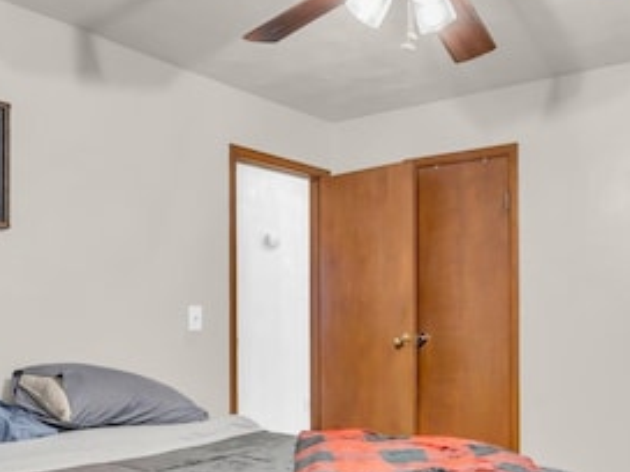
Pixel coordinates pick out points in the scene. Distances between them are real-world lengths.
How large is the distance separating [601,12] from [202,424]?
2258 mm

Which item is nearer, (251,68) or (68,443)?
(68,443)

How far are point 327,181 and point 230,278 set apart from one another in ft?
3.37

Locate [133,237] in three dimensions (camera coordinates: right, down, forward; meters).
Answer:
(-0.80, 0.02, 3.12)

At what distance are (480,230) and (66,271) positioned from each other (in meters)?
2.12

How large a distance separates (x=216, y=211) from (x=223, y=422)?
1.32 metres

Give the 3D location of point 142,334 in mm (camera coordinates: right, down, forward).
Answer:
(-771, 457, 3094)

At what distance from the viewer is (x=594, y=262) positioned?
3.28 m

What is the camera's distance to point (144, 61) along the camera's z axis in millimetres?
3299

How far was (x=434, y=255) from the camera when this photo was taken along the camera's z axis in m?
3.89

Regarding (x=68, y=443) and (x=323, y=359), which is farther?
(x=323, y=359)

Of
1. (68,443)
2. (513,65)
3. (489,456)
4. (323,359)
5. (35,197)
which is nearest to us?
(489,456)

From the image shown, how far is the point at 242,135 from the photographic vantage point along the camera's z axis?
12.3 ft

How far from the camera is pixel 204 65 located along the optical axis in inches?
135

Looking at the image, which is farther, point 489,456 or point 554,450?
point 554,450

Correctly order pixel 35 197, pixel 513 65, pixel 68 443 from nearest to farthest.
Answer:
pixel 68 443 → pixel 35 197 → pixel 513 65

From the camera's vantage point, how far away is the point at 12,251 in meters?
2.71

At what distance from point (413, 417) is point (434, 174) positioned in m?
1.40

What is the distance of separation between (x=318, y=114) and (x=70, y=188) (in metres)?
1.77

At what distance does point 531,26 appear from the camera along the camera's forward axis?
9.64 feet

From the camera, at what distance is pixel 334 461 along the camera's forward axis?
166 cm

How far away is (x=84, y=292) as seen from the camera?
2906mm

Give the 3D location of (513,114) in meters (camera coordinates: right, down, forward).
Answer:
(1.07, -0.64, 3.64)
